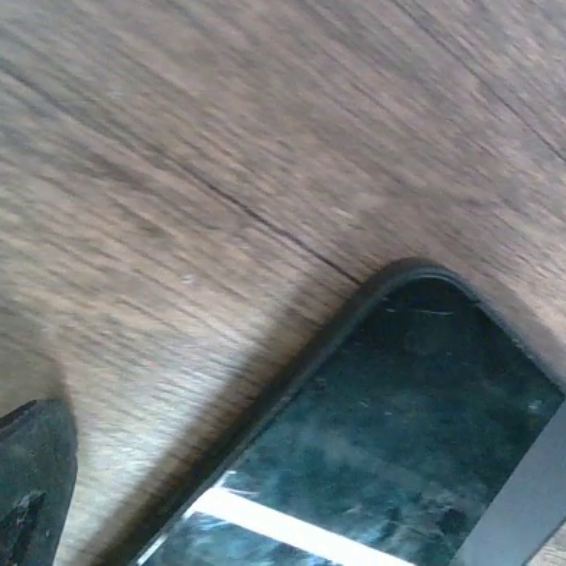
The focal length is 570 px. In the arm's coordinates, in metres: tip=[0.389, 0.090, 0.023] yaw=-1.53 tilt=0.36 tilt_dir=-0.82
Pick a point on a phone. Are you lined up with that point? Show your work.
Phone: pixel (413, 439)
Spot straight below the gripper: (317, 409)
Error right in the picture ≈ 0.020 m
Error up in the picture ≈ -0.010 m
Picture right, in the arm's axes = (cos(yaw), sin(yaw)) = (cos(-1.53), sin(-1.53)) = (0.041, -0.999)
Picture up, in the arm's axes = (-sin(yaw), cos(yaw)) = (0.999, 0.041)
Move = error right * picture right + error up * picture up = 0.020 * (0.041, -0.999) + (-0.010) * (0.999, 0.041) = (-0.009, -0.020) m
New position = tip + move = (0.389, 0.090) + (-0.009, -0.020) = (0.380, 0.070) m
Length of the move = sqrt((-0.009)^2 + (-0.020)^2) = 0.022 m
Lined up (within 0.02 m)? 0.022 >= 0.02, so no
